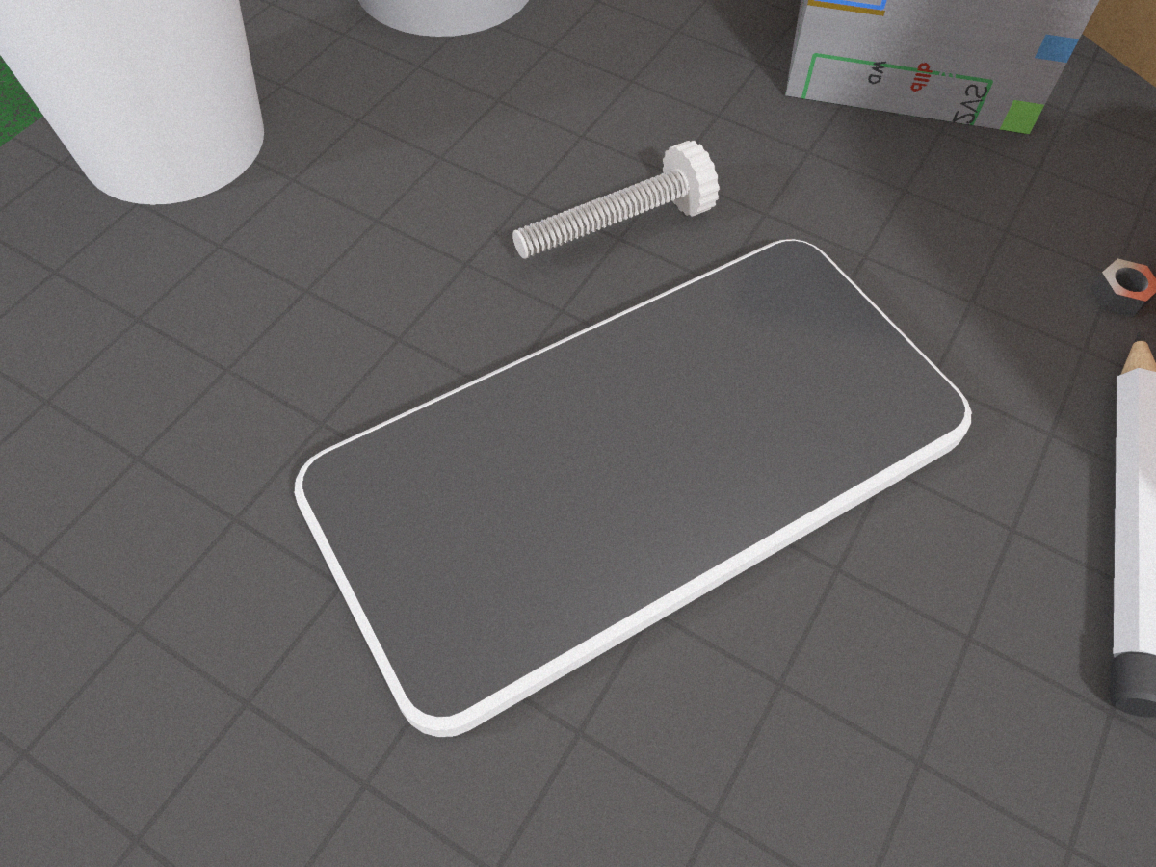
**Question:** Can you tell me which is farther away, the pencil at column 1135, row 537 or the bolt at column 676, row 185?
**Answer:** bolt

**Question:** Pick the nearer of point column 255, row 46 and the phone at column 617, row 477.
**Answer:** phone at column 617, row 477

**Question:** Depth of the nut at column 1129, row 280 from the viewer? (Unit: centimeters) Round it. Number only.
**Answer:** 25

**Question:** what's the real distance the bolt at column 676, row 185 to the phone at column 617, row 477
(Unit: centimeters) Round it. Number only.
**Answer:** 9

**Question:** What depth would a depth sensor at the camera report for point column 1038, row 687? (Unit: centimeters) Round it. Number only.
**Answer:** 19

**Question:** For this image, determine the depth of point column 673, row 752. (Unit: centimeters) Round it. Number only.
**Answer:** 19

**Question:** does the camera sit more than 19 centimetres from point column 246, row 109
Reply YES or NO.
**Answer:** YES

